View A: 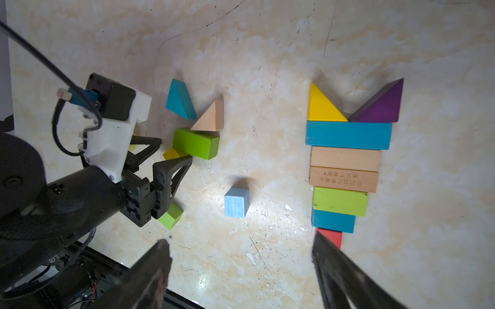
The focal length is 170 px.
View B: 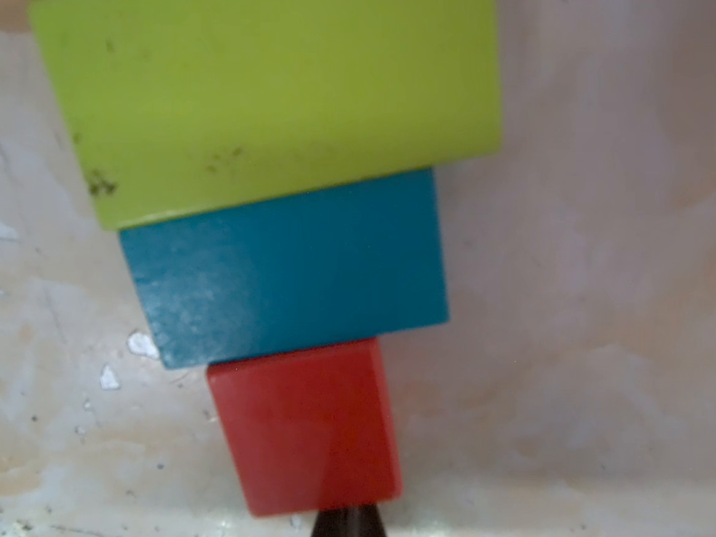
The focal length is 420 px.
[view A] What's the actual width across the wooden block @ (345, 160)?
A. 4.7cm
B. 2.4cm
B. 2.4cm
